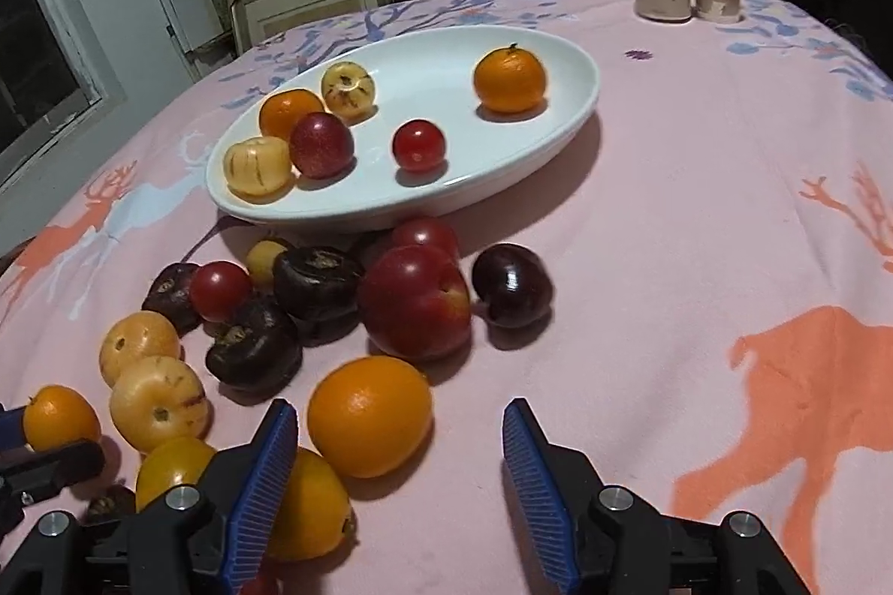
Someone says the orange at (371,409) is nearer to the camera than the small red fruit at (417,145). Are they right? Yes.
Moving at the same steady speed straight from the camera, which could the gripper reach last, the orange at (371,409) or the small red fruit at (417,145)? The small red fruit.
